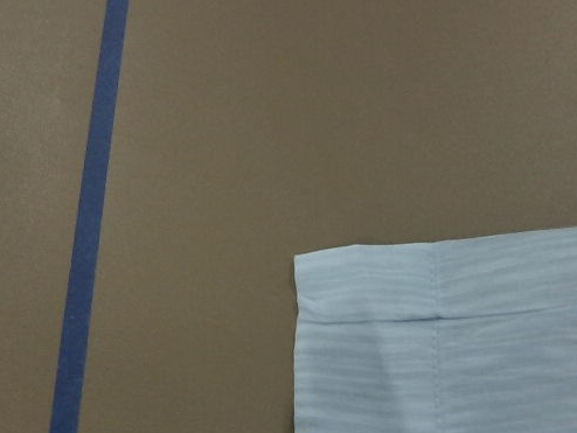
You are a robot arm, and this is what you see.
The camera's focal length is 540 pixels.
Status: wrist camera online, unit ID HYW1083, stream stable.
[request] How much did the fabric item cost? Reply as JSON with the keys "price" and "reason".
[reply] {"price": null, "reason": "The photo can't show what it cost."}
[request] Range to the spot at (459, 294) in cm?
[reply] 18.8 cm
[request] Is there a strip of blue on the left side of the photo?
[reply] Yes, there is.
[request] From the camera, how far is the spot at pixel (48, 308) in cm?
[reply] 19.7 cm
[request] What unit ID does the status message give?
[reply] The unit ID is HYW1083.
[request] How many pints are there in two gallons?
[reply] There are 16 pints in two gallons.
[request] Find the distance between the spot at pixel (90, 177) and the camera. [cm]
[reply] 21.4 cm
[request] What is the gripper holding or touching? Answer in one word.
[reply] Nothing
